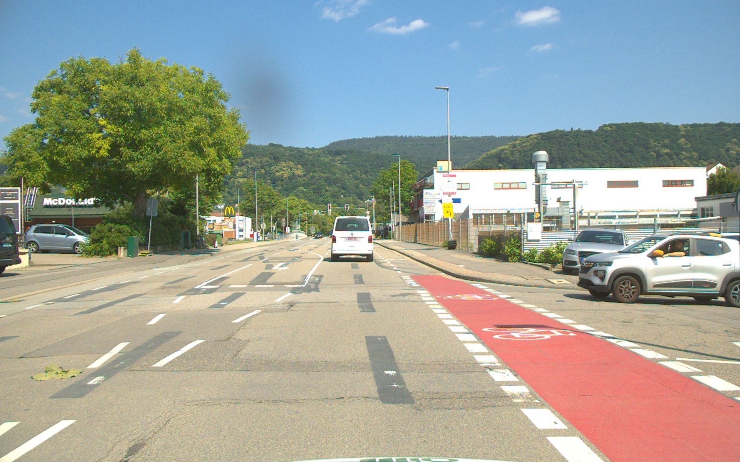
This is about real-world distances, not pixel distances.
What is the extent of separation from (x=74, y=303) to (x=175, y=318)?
5.11m

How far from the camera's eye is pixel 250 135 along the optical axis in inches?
1680

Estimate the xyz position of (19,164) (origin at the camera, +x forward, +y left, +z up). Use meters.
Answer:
(36.13, 20.70, 3.46)

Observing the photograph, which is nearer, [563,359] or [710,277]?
[563,359]

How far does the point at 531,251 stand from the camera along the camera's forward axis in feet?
74.6

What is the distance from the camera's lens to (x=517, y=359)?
7159mm

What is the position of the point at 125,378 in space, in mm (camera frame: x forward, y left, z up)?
(6388, 2568, -1483)

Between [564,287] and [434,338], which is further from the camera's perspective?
[564,287]

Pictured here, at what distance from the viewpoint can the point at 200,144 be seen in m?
35.0

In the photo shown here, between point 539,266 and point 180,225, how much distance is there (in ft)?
104

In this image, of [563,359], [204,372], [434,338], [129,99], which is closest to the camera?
[204,372]

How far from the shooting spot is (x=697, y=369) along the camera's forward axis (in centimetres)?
653

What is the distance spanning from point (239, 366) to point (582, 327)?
5210mm

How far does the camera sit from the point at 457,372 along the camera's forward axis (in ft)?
21.4

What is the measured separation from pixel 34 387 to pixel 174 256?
1213 inches

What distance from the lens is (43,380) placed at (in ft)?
20.7

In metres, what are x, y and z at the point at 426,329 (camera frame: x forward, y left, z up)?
(9.09, -0.73, -1.42)

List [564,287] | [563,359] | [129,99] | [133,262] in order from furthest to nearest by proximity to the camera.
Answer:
[129,99] > [133,262] > [564,287] > [563,359]

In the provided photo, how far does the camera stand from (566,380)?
20.2 feet

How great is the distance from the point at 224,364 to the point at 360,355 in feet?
5.16

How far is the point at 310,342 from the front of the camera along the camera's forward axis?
322 inches

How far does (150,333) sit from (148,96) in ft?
90.1

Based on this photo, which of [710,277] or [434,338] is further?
[710,277]
